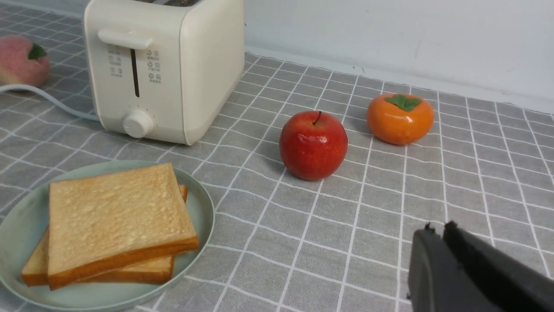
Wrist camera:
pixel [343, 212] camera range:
44cm.
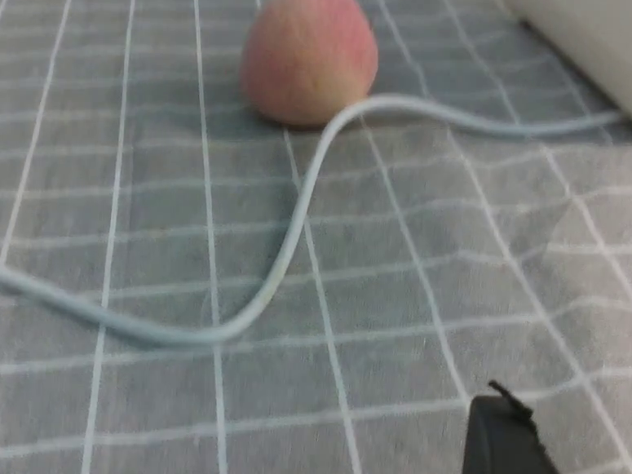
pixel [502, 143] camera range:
44cm.
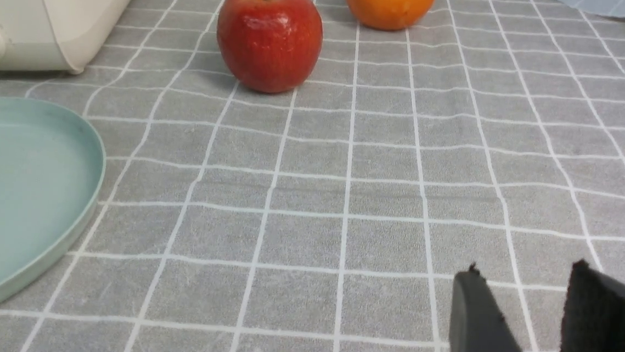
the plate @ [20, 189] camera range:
32cm.
